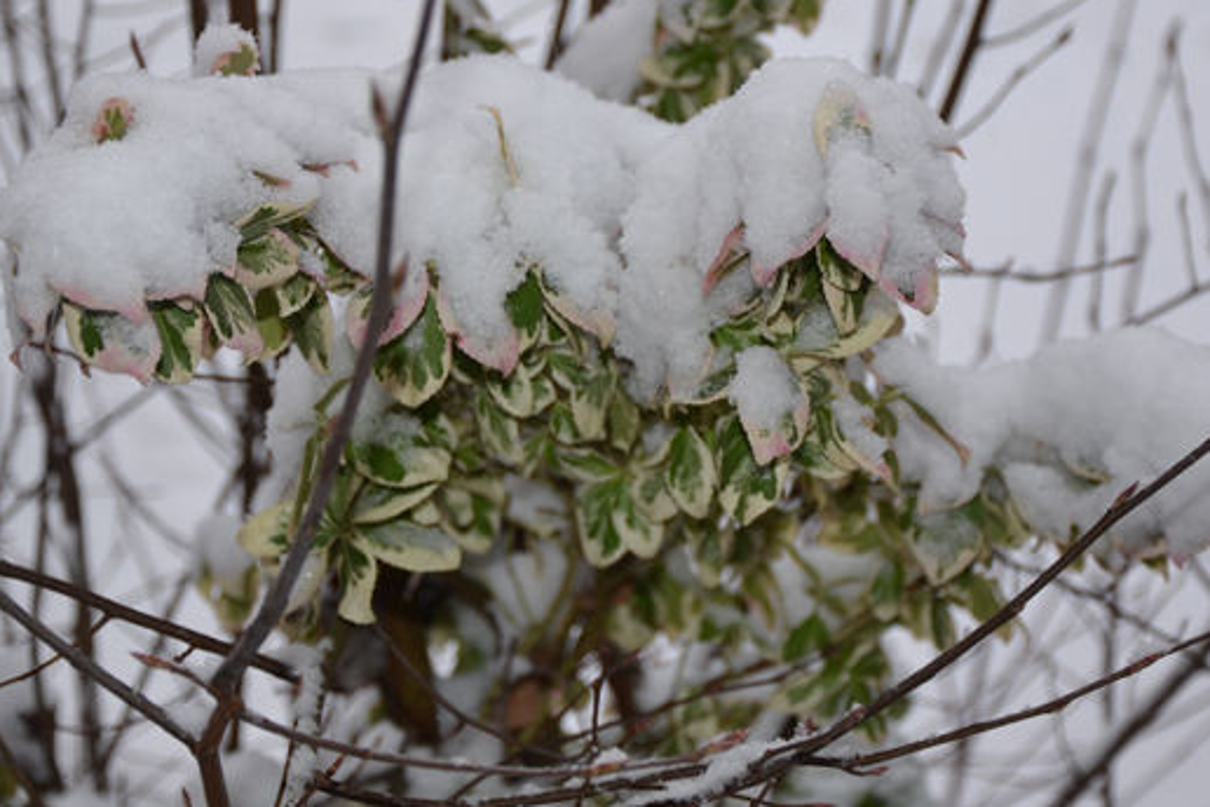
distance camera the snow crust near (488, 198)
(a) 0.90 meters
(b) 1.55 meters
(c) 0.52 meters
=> (c) 0.52 meters
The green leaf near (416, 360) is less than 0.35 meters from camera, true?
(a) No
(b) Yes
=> (a) No
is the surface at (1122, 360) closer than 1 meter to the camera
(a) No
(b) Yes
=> (b) Yes
